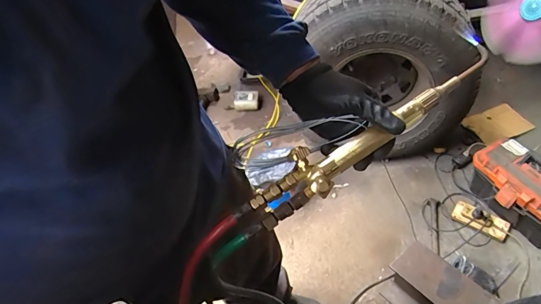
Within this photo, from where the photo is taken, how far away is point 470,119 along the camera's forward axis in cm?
164.0

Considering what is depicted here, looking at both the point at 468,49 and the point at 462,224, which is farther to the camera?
the point at 462,224

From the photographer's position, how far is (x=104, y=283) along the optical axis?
366mm

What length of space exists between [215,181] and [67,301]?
23.5 cm

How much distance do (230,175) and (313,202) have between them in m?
0.97

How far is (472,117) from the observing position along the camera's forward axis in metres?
1.65

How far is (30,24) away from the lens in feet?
0.69

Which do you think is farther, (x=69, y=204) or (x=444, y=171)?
(x=444, y=171)

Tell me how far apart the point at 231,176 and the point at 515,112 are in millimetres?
1726

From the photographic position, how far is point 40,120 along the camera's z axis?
0.766 feet

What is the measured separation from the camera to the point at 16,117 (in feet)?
0.74

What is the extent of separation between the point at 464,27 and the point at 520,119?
35.79 inches

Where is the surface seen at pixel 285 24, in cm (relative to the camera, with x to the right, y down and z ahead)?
(2.1, -14.9, 43.7)

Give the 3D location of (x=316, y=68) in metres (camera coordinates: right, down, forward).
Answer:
(0.060, -0.103, 0.452)

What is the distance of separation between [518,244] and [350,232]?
25.07 inches

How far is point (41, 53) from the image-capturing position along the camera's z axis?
22.0cm

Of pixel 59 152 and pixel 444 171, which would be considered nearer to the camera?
pixel 59 152

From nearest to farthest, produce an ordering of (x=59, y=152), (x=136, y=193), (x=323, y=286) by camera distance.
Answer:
(x=59, y=152) < (x=136, y=193) < (x=323, y=286)

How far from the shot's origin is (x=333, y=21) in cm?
115.0

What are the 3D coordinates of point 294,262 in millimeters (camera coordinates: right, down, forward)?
(97, 410, 1339)

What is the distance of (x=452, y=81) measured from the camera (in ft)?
1.45

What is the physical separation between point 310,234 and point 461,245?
580 mm

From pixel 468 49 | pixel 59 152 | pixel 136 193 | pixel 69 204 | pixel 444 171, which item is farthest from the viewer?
pixel 444 171
